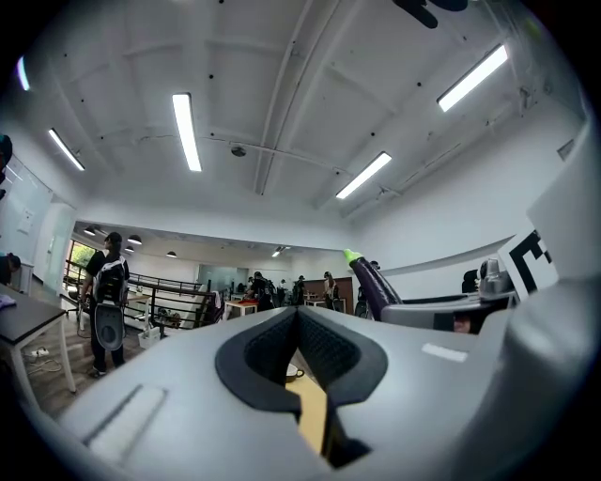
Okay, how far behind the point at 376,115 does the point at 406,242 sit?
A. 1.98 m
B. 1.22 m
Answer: B
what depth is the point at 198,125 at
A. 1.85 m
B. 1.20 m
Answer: A
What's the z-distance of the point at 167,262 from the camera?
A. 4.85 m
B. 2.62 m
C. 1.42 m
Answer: A
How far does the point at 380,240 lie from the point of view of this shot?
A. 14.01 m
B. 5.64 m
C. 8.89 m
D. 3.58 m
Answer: D
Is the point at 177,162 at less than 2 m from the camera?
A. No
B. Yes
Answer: A
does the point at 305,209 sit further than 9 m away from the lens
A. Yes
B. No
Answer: B
